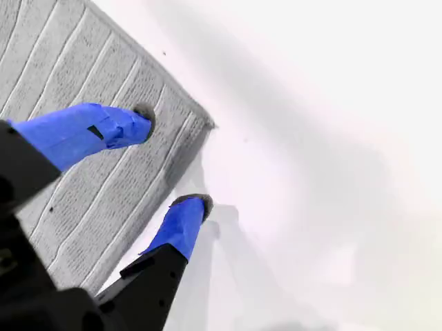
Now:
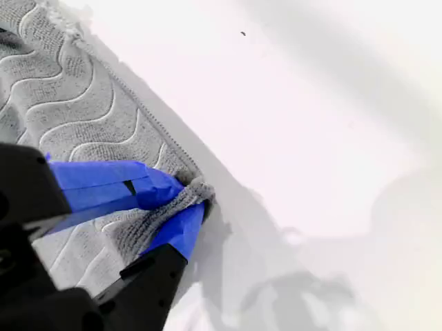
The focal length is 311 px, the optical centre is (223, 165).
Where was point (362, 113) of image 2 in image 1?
[256, 129]
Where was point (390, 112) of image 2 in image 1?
[279, 128]
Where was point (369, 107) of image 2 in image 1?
[262, 124]
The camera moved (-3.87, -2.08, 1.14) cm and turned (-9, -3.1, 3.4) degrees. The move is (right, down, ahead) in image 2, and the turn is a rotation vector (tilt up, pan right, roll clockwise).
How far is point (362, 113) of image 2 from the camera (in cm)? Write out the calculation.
Match in image 1: (256, 129)
Lens distortion: small
With the camera's turn undone = (256, 129) rotated by (9, 3.1, -3.4) degrees = (271, 75)
Disparity in x = 271 − 362 = -91 px
Pixels from centre = 271 − 223 = 48 px
Depth = (focal length × move right − pixels from centre × move ahead) ÷ disparity = (311 × (-3.87) − 48 × 1.14) ÷ (-91) = (-1203.57 − 54.72) ÷ (-91) = -1258.29 ÷ (-91) = 13.8 cm
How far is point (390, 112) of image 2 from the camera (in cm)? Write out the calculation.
Match in image 1: (279, 128)
Lens distortion: small
With the camera's turn undone = (279, 128) rotated by (9, 3.1, -3.4) degrees = (295, 72)
Disparity in x = 295 − 390 = -95 px
Pixels from centre = 295 − 223 = 72 px
Depth = (focal length × move right − pixels from centre × move ahead) ÷ disparity = (311 × (-3.87) − 72 × 1.14) ÷ (-95) = (-1203.57 − 82.08) ÷ (-95) = -1285.65 ÷ (-95) = 13.5 cm
